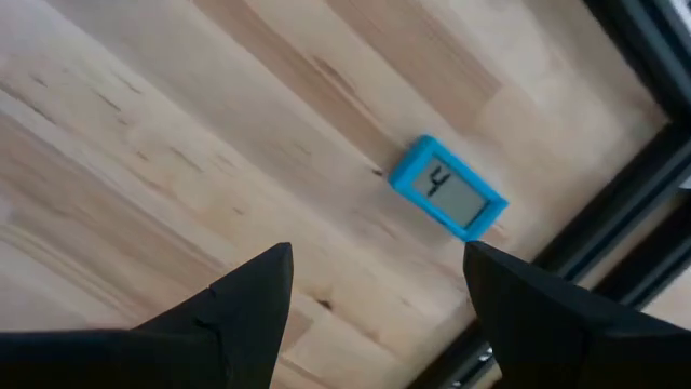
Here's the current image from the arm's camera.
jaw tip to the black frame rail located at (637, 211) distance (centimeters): 19
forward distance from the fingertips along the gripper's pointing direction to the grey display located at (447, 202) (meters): 0.09
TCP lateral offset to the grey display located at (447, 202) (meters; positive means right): 0.04
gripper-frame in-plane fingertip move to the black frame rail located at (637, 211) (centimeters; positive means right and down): [16, 3]
